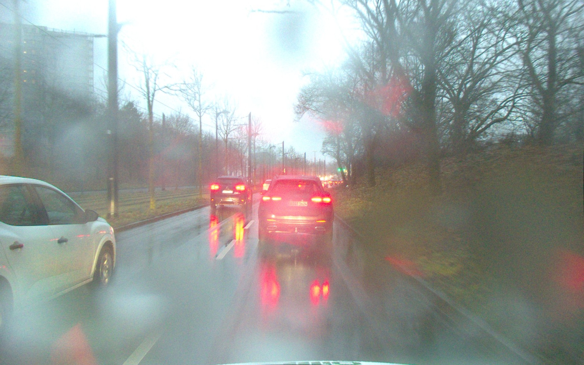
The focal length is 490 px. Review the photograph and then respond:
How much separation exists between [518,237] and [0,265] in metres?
7.38

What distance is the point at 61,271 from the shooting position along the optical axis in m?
5.22

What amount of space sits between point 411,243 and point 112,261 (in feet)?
20.2

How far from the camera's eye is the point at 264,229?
11.2 meters

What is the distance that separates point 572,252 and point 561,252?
19 centimetres

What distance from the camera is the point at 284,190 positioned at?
36.8 feet

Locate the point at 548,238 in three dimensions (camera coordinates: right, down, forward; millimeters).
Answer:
(3829, 848, 7462)

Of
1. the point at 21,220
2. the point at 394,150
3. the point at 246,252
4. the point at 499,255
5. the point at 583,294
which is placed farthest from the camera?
the point at 394,150

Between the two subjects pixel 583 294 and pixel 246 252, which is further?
pixel 246 252

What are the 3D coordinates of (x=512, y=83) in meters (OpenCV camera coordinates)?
(7.53, -3.21, 17.19)

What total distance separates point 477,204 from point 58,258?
9.03 metres

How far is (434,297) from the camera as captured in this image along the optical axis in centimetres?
659

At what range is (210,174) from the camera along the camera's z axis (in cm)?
2383

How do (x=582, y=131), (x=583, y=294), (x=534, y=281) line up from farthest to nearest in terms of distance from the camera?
(x=582, y=131) > (x=534, y=281) > (x=583, y=294)

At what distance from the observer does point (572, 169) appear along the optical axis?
9974 mm

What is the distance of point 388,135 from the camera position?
98.5ft

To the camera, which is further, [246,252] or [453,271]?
[246,252]

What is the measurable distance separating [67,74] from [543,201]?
30.2m

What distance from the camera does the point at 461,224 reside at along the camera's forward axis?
421 inches

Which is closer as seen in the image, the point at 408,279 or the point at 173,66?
the point at 408,279

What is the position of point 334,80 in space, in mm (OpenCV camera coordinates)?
(2260, -5637, 29448)

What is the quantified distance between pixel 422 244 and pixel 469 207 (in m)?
2.37

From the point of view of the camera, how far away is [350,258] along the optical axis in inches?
442
